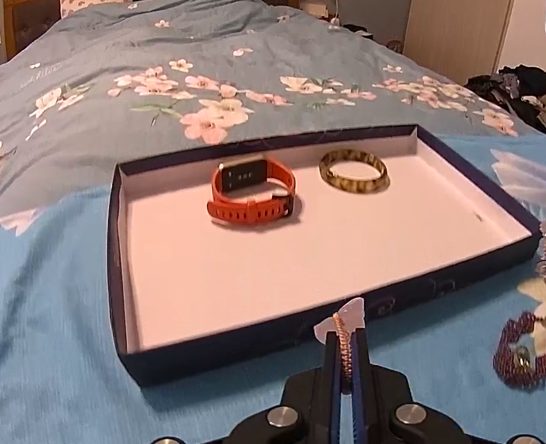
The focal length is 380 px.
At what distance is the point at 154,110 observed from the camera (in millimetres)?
555

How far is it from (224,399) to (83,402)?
0.256ft

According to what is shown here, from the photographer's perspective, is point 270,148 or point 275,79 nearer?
point 270,148

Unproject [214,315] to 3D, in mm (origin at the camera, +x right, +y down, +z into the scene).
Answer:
(-35, 54, 215)

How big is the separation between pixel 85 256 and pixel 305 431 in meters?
0.228

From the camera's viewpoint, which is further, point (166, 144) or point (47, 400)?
point (166, 144)

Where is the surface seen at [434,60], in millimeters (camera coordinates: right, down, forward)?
(1027, -1107, 2185)

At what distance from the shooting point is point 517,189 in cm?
32.8

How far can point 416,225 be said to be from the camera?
280 millimetres

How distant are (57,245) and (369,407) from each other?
26.3cm

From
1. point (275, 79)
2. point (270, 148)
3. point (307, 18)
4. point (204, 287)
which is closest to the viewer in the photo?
point (204, 287)

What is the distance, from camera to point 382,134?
362 millimetres

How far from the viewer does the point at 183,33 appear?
1320mm

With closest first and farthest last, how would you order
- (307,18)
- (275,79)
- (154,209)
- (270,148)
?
1. (154,209)
2. (270,148)
3. (275,79)
4. (307,18)

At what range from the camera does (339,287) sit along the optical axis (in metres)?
0.231

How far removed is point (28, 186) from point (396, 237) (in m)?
0.465

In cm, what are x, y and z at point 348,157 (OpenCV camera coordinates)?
(7.2, -6.3, 35.7)

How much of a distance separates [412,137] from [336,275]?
0.209 metres

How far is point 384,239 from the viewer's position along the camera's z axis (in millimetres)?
267

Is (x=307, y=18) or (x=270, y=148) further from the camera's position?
(x=307, y=18)

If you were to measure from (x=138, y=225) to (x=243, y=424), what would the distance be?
22.8 cm

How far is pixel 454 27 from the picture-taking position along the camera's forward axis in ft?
6.291

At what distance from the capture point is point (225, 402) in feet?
0.561
